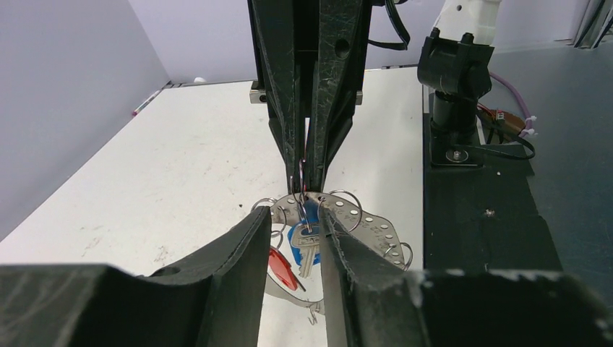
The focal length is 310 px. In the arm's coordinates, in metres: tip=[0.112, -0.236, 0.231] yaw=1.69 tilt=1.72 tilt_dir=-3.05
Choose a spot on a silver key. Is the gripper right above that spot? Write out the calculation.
Silver key: pixel (305, 241)
Going straight down, the gripper lands at: (309, 257)
Offset right in the image ≈ -0.001 m
Offset up in the image ≈ 0.005 m
Image right, in the arm's axes = (cos(yaw), sin(yaw)) = (cos(1.69), sin(1.69)) = (-0.119, 0.993)
Image up, in the arm's axes = (-sin(yaw), cos(yaw)) = (-0.993, -0.119)
Move = offset right · image right + offset up · image up = -0.001 · (-0.119, 0.993) + 0.005 · (-0.993, -0.119) = (-0.005, -0.002) m
Target = tip + move = (0.112, -0.236) + (-0.005, -0.002) = (0.107, -0.238) m
Length of the move = √((-0.005)² + (-0.002)²) = 0.005 m
Lined up (within 0.02 m)? 0.005 < 0.02, so yes
